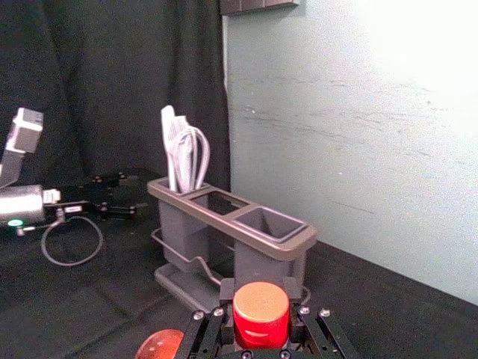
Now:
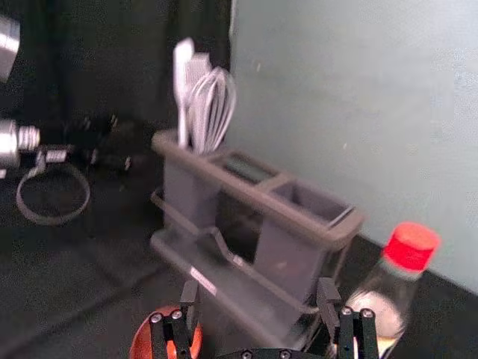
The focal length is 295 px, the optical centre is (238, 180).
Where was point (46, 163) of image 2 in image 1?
[65, 216]
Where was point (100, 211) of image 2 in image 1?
[112, 253]
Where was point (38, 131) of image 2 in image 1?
[59, 189]
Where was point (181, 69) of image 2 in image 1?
[164, 127]
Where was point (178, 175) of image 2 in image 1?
[169, 213]
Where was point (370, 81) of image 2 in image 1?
[352, 113]
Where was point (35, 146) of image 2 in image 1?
[56, 203]
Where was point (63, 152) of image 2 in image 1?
[79, 205]
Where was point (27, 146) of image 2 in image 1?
[50, 203]
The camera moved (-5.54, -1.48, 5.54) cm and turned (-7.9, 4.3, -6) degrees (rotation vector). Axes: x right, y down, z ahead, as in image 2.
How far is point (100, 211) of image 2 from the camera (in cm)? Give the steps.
Match in image 1: (112, 253)
Lens distortion: small
Corrected for the turn = (112, 253) rotated by (7.9, -4.3, 6) degrees = (83, 198)
Parallax in x = 83 - 100 = -17 px
Pixels from centre = 83 - 238 = -155 px
Depth = (focal length × move right - pixels from centre × move ahead) / parallax = (295 × (-5.54) - (-155) × 5.54) / (-17) = (-1634.3 - (-858.7)) / (-17) = -775.6 / (-17) = 45.6 cm
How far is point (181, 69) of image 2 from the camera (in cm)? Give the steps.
Match in image 1: (164, 127)
Lens distortion: small
Corrected for the turn = (164, 127) rotated by (7.9, -4.3, 6) degrees = (145, 73)
Parallax in x = 145 - 181 = -36 px
Pixels from centre = 145 - 238 = -93 px
Depth = (focal length × move right - pixels from centre × move ahead) / parallax = (295 × (-5.54) - (-93) × 5.54) / (-36) = (-1634.3 - (-515.22)) / (-36) = -1119.08 / (-36) = 31.1 cm
